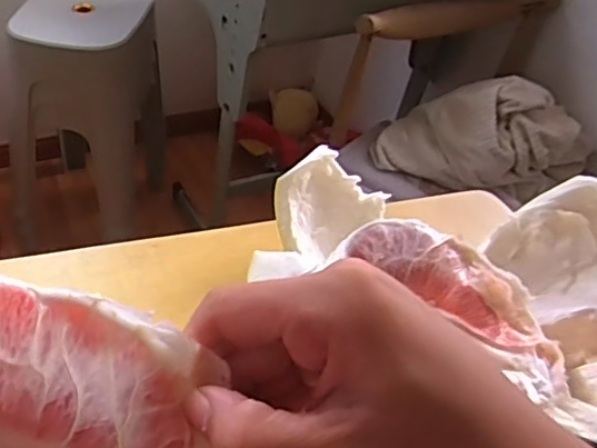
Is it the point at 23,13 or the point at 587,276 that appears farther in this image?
the point at 23,13

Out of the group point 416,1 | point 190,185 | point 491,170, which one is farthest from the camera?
point 190,185

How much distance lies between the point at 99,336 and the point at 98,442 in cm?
3.1

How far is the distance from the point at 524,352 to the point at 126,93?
1.041 meters

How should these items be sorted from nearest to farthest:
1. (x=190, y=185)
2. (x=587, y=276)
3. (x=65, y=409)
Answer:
(x=65, y=409), (x=587, y=276), (x=190, y=185)

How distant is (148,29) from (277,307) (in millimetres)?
1232

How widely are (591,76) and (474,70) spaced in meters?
0.223

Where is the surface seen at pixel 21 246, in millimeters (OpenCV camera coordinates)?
(-683, 57, 1434)

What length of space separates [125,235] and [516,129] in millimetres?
809

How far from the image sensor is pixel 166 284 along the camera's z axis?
0.482 m

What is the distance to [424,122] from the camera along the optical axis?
4.192ft

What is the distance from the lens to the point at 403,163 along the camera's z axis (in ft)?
4.007

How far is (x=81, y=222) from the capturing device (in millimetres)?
1604

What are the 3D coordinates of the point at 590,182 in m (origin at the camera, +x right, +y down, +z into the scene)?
(0.192, -0.029, 0.499)

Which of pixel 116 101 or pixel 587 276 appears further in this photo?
pixel 116 101

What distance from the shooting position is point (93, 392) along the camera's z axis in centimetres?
17.6

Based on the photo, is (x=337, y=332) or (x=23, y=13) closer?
(x=337, y=332)

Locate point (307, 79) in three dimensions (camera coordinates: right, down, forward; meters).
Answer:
(0.005, -0.466, 2.092)

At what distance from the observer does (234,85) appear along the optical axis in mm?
1232

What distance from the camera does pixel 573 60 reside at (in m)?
1.317

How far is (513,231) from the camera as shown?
20.17 inches

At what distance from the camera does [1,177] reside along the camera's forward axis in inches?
54.20

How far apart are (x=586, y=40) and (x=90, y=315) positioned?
127.7cm
